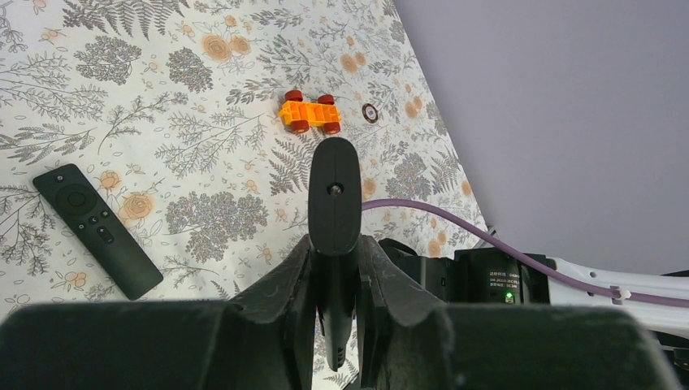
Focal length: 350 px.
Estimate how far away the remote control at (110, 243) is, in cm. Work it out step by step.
Actual size ≈ 15.0 cm
Opposite edges: (51, 170), (148, 290)
Size in the image = √((148 - 51)² + (290 - 170)²) = 154 px
Depth = focal length · actual size / size in the image = 350 · 15.0 / 154 = 34.1 cm
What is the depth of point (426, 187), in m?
0.745
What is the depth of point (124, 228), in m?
0.364
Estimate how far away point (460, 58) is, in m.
0.798
